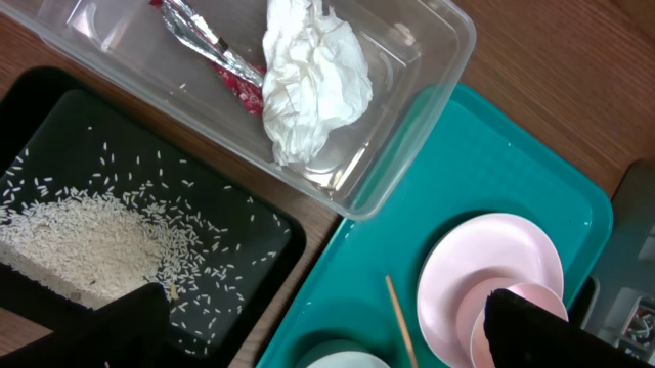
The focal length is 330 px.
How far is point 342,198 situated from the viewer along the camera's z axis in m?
0.351

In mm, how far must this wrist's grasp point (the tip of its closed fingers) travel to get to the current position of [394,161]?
192

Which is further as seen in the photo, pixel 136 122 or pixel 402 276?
pixel 402 276

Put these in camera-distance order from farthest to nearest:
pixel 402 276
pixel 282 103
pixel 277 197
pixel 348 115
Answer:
1. pixel 402 276
2. pixel 277 197
3. pixel 348 115
4. pixel 282 103

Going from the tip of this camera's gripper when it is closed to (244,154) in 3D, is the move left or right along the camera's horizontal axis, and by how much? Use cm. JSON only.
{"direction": "left", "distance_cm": 7.7}

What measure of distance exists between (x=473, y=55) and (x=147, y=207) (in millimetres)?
383

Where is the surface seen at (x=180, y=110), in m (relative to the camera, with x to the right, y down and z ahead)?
(-0.140, -0.070, 0.311)

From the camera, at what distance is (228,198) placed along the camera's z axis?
33.1cm

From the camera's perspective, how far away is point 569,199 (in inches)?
16.13

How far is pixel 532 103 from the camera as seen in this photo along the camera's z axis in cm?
39.5

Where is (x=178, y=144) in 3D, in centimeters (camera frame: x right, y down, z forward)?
(-14.4, -3.9, 31.8)

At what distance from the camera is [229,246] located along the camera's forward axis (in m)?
0.334

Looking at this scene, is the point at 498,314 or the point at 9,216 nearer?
the point at 498,314

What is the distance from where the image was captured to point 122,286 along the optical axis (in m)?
0.316

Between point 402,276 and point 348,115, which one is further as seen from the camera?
point 402,276

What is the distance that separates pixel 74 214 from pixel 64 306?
8.7cm

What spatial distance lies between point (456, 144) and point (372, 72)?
127mm

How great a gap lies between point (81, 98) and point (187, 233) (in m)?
0.156

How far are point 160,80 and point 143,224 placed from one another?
0.138m

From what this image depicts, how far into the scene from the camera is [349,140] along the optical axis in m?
0.349

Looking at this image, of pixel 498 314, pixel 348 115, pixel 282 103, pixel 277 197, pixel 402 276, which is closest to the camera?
pixel 498 314

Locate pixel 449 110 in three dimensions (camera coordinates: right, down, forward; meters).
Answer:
(0.136, -0.084, 0.373)

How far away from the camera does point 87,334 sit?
0.064 metres

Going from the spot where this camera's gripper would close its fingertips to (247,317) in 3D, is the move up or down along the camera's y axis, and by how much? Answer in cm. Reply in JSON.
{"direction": "down", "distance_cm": 10.2}

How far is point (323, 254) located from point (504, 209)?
0.732 ft

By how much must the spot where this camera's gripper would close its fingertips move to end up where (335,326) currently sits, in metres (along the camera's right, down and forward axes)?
(0.008, 0.121, 0.267)

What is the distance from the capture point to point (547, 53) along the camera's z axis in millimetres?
395
